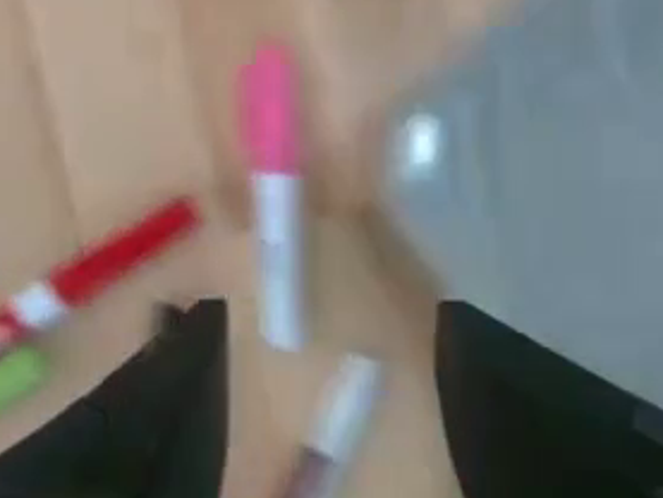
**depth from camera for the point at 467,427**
around 9.5 cm

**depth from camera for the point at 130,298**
around 22.4 cm

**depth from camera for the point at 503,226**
around 23.8 cm

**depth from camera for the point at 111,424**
around 6.9 cm

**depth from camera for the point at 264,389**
around 23.0 cm

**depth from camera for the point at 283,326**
around 23.0 cm

